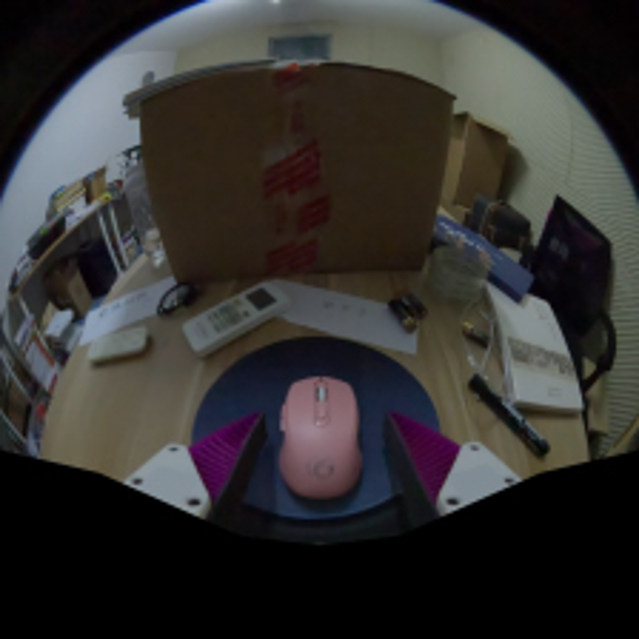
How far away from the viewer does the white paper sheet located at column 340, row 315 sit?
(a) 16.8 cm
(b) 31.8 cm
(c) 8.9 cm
(b)
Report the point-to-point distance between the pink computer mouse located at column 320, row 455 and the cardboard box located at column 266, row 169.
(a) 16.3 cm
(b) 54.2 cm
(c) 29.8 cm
(c)
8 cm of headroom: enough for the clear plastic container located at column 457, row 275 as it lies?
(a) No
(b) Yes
(b)
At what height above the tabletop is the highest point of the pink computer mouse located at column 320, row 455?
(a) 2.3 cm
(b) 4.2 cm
(b)
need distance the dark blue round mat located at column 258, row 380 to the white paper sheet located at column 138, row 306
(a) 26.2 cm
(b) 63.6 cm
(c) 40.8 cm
(a)
